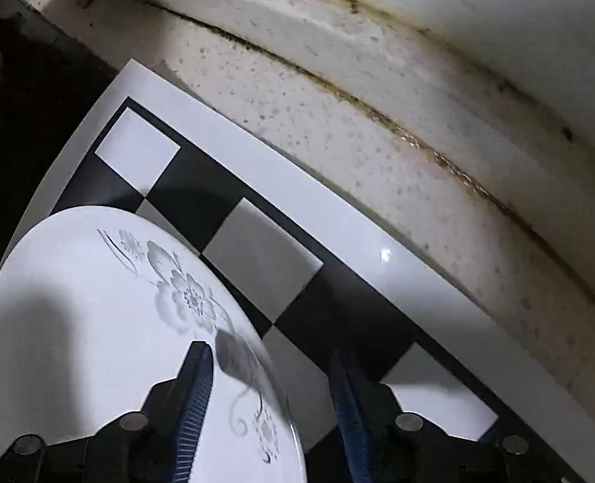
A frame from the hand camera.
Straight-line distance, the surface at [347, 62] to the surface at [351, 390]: 105 mm.
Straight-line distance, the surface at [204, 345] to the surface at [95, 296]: 72 mm.
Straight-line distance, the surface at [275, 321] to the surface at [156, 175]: 85 mm.
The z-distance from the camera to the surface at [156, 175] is 154 mm.
